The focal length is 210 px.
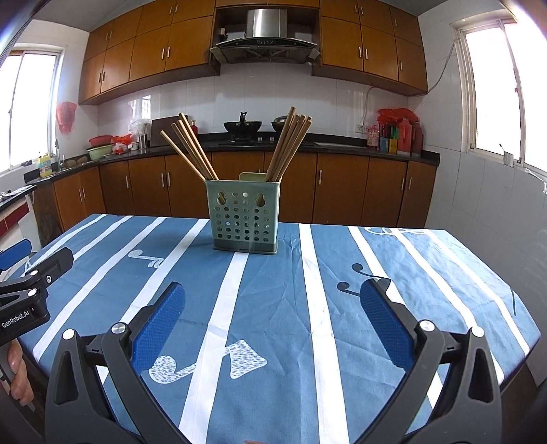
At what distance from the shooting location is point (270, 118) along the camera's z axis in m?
1.806

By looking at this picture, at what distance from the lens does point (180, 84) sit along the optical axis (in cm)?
162.8

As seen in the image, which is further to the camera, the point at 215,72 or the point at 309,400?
the point at 215,72

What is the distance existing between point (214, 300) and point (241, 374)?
0.408 feet

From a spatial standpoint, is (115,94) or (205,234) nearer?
(205,234)

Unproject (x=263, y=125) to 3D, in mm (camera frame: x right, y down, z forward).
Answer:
(-92, -901, 1832)

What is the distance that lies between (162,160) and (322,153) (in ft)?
3.867

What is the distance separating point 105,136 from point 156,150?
85.8 cm

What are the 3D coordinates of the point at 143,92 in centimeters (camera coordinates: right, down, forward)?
(-138.5, -138.0, 162.0)

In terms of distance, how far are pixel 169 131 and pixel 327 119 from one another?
153.5 cm

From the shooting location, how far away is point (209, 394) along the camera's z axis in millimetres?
150

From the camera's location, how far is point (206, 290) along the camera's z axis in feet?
0.977

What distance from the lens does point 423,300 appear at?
0.266m

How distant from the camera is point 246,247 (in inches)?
15.85

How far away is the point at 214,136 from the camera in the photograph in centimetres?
183.5

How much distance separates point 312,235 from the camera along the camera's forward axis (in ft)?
1.572

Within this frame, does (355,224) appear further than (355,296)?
Yes

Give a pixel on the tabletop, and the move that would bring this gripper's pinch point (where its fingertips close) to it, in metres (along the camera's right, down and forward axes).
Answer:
[308,307], offset (0.047, 0.083, 0.146)
